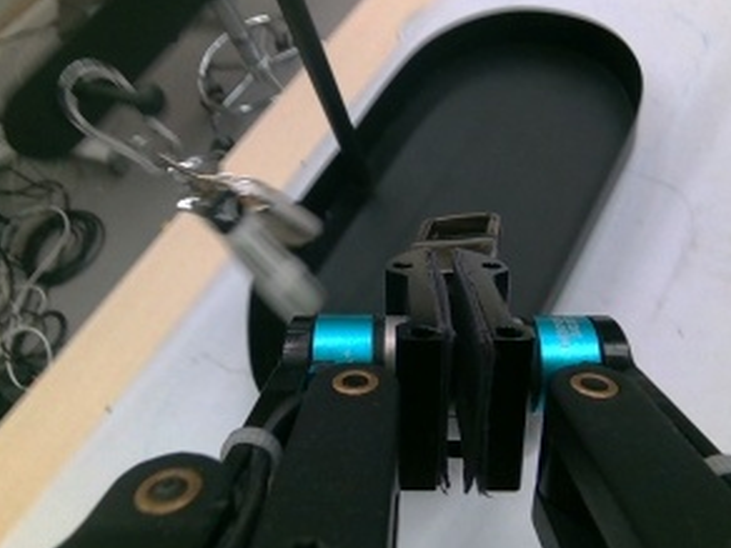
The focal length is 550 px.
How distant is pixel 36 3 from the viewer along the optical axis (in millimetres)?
2100

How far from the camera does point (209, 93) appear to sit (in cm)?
138.9

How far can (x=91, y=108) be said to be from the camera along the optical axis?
0.544 ft

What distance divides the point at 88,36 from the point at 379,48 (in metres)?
0.308

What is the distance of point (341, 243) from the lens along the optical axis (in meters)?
0.335

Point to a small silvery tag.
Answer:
[269, 238]

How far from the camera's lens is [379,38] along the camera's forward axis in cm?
44.3

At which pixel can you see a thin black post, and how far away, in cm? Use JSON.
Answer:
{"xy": [316, 76], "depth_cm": 26.8}

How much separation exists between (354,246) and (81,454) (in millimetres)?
200

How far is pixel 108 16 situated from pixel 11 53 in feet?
7.427

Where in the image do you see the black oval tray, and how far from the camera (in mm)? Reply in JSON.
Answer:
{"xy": [559, 83], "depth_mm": 346}

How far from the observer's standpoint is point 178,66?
162.9 cm

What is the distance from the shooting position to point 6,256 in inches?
55.17

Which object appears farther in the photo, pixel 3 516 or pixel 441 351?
pixel 3 516

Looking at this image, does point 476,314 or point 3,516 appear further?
point 3,516

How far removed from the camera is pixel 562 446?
0.223 ft

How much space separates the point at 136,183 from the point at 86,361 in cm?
116.1

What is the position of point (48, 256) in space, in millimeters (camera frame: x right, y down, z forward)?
(-778, -43, 1371)

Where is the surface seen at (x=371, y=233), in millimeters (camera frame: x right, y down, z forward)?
(4, -24, 332)

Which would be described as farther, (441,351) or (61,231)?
(61,231)

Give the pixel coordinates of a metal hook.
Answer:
[111, 113]
